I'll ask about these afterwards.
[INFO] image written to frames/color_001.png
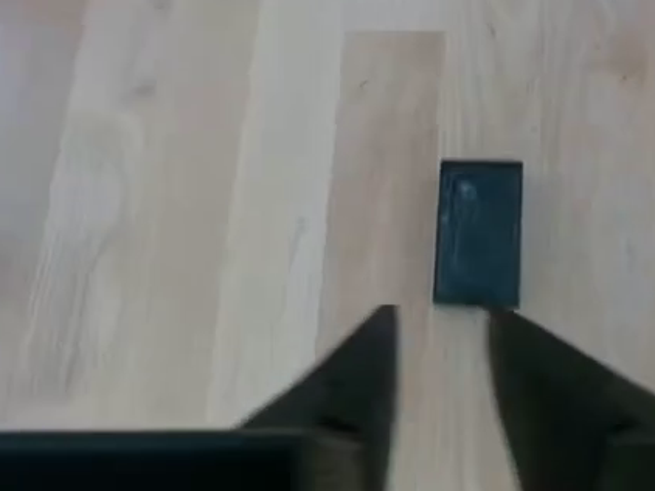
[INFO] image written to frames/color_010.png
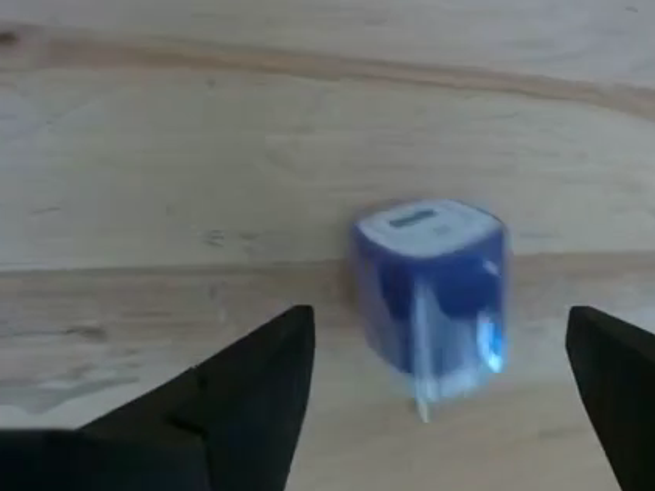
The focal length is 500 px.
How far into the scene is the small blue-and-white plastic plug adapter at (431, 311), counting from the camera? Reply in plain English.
The image puts the small blue-and-white plastic plug adapter at (431, 311) at a depth of 100 mm.
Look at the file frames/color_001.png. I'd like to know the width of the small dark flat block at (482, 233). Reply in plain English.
To fit around the small dark flat block at (482, 233), the fingers should spread 33 mm.
